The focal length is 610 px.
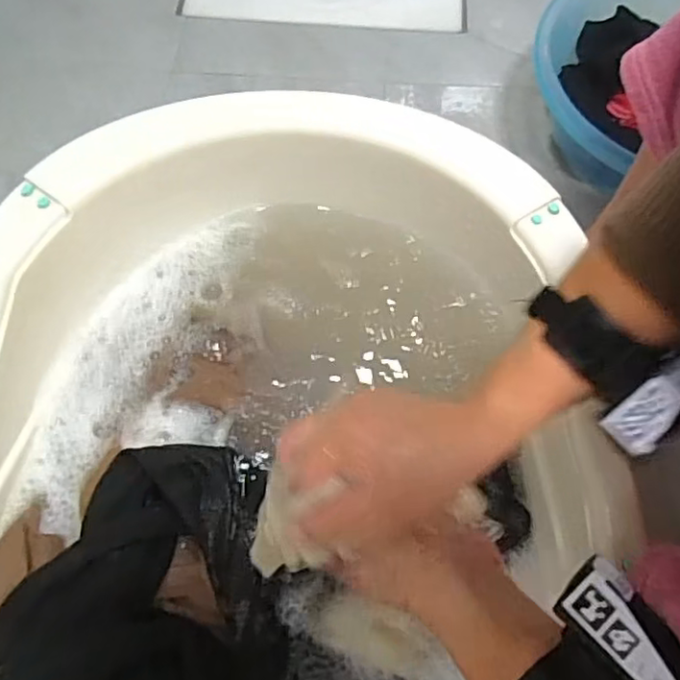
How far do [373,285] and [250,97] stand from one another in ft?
0.70

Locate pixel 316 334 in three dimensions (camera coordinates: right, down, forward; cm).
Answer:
(-1.9, -1.0, 57.3)

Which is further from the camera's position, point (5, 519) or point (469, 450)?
point (5, 519)

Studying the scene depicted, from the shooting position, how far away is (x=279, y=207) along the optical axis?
0.62 meters

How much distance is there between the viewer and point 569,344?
0.34 m

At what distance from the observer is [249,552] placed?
1.629 feet

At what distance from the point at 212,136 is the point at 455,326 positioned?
28.2 cm

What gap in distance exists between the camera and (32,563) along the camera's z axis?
497 millimetres

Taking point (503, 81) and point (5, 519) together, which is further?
point (503, 81)

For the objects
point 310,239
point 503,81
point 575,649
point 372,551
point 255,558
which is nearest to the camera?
point 575,649

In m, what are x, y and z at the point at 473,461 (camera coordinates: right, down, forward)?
(0.076, 0.064, 0.348)

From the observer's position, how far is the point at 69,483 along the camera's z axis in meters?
0.54

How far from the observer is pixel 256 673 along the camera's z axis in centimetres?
46.8

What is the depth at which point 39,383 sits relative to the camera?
0.57m

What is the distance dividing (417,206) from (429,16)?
48.2 centimetres

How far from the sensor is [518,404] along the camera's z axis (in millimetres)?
346

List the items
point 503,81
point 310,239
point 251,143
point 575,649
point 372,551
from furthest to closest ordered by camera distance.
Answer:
1. point 503,81
2. point 310,239
3. point 251,143
4. point 372,551
5. point 575,649

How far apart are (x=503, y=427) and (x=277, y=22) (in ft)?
2.54

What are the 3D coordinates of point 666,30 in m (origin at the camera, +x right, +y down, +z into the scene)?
(0.260, -0.247, 0.443)

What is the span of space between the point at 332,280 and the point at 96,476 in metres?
0.26

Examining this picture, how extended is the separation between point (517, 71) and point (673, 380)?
0.66 m

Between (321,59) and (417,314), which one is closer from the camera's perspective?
(417,314)

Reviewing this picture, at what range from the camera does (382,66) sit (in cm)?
85.2
